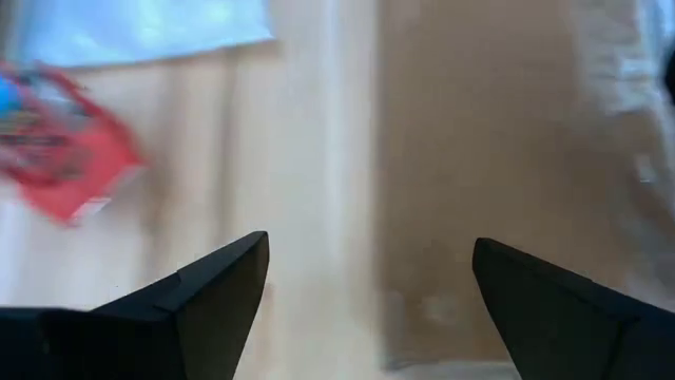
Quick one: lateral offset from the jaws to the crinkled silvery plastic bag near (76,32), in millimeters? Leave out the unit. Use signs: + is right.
-228
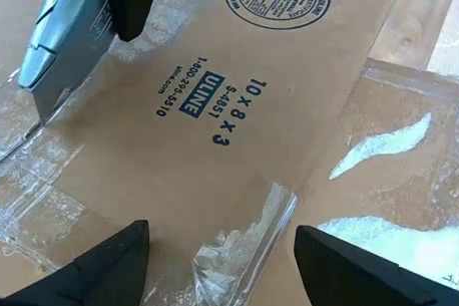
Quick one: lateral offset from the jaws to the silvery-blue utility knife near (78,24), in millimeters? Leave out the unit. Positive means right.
-48
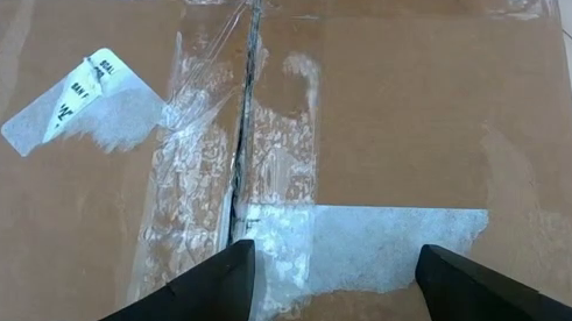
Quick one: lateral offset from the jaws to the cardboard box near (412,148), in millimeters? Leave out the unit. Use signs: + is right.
25
